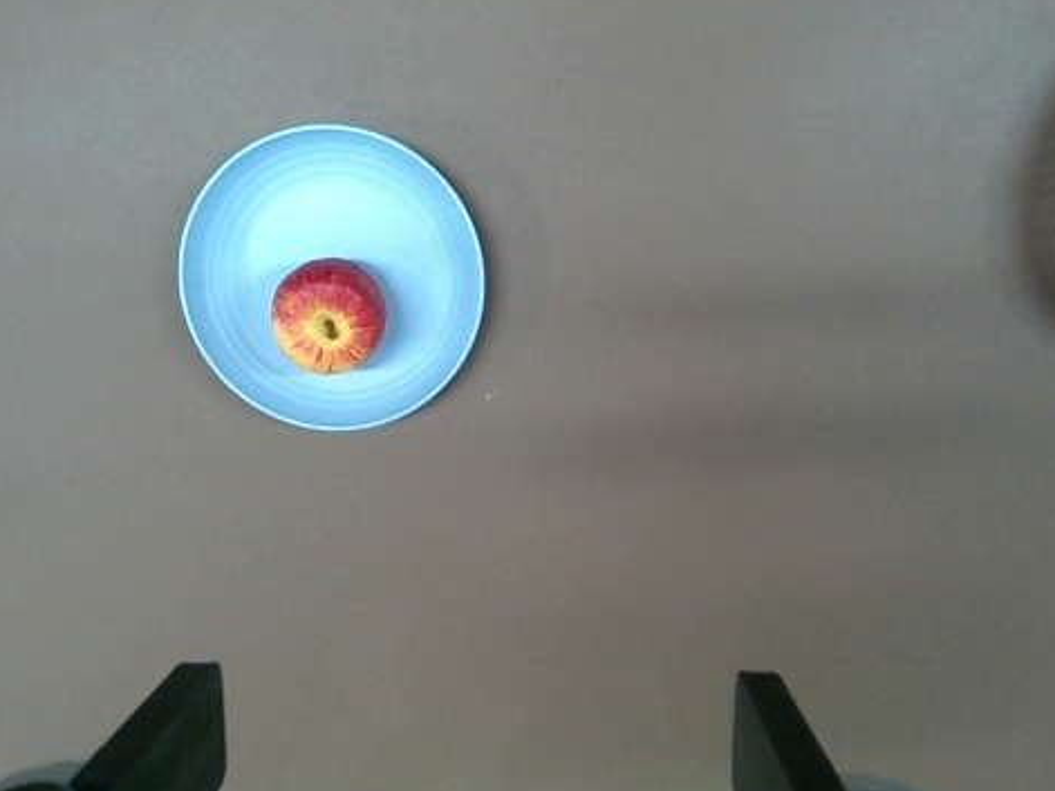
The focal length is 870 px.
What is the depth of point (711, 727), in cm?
67.3
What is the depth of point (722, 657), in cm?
66.0
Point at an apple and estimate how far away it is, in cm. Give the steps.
Position in the image: (328, 310)
Endpoints: (329, 258), (329, 373)
Size in the image = 373 - 258 = 115 px
True size ~ 7.1 cm
Depth = focal length * true size / size in the image = 870 * 7.1 / 115 = 53.7 cm
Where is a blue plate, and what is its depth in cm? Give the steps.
Position in the image: (312, 191)
Endpoints: (180, 277), (484, 277)
Size in the image = 484 - 180 = 304 px
True size ~ 19.8 cm
Depth = focal length * true size / size in the image = 870 * 19.8 / 304 = 56.7 cm
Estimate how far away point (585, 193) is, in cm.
58.1
